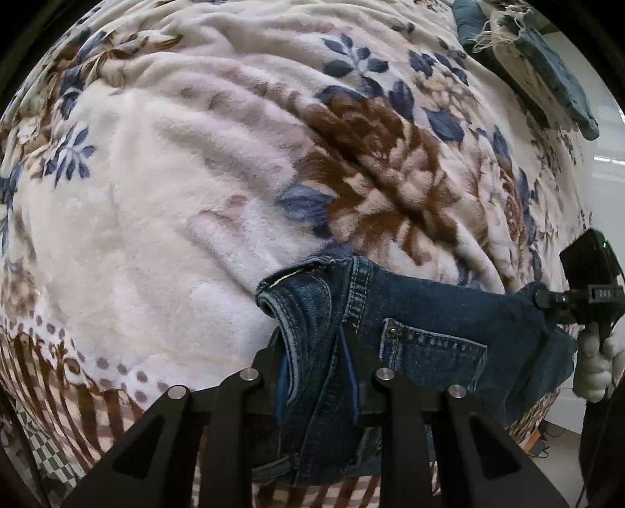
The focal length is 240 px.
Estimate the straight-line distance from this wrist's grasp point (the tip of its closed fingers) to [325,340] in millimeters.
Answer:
11

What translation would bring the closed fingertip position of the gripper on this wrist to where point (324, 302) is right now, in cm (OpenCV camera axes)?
(0.5, -1.3, 0.7)

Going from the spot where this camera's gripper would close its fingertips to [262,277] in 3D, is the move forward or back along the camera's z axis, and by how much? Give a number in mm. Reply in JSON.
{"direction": "forward", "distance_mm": 30}

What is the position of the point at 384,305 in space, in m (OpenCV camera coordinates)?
(0.044, 0.026, 0.149)

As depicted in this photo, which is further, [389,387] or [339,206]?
[339,206]

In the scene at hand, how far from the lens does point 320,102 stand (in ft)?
0.54

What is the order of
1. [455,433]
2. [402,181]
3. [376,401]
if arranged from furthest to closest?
[402,181], [376,401], [455,433]

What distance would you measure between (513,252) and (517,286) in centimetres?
4.7

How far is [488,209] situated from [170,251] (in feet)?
1.00

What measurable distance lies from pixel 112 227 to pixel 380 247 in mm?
213

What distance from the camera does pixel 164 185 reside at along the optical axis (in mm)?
144

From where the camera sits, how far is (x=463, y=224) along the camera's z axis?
0.20 meters

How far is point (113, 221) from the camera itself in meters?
0.13

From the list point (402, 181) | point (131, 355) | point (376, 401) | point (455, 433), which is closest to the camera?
point (455, 433)

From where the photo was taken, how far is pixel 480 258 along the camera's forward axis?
205 millimetres

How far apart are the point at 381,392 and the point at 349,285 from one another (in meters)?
0.08

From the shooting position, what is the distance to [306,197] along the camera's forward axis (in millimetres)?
169

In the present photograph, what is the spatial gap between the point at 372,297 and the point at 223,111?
17.8 centimetres

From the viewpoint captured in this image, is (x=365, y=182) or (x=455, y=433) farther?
(x=365, y=182)

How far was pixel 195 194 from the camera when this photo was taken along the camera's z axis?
0.15 meters

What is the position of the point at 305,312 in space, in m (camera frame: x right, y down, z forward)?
(-0.006, 0.027, 0.130)

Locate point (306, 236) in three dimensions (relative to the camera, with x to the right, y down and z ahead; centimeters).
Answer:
(-0.7, -2.1, 17.2)

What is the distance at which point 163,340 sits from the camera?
0.14 m

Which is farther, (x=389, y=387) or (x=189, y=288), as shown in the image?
(x=189, y=288)

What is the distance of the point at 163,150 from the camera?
0.463 feet

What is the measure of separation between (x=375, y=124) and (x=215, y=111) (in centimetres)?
13.4

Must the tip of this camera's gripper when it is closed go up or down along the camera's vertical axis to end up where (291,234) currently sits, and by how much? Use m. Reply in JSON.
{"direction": "up", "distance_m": 0.057}
